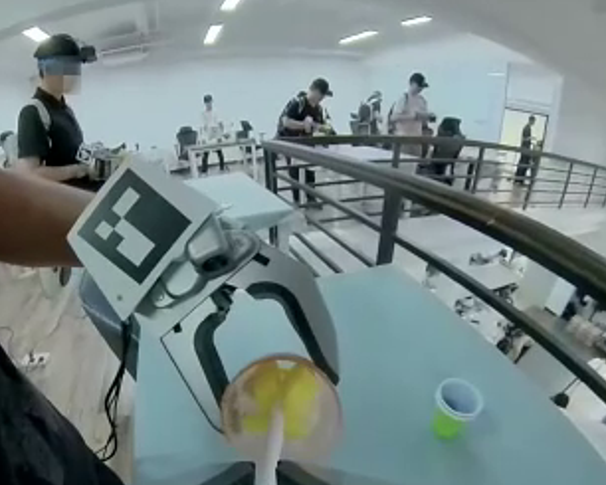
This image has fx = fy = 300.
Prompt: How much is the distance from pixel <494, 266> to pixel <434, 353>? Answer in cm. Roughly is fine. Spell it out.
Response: Four hundred nineteen centimetres.

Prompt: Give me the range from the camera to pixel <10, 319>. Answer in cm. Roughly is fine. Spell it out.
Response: One hundred ninety-one centimetres.

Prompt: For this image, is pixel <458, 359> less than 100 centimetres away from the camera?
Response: Yes.

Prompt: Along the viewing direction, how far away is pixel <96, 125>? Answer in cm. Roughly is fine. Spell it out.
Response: Five hundred sixteen centimetres.

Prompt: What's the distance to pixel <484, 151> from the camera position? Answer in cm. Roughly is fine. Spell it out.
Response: Three hundred forty-six centimetres.

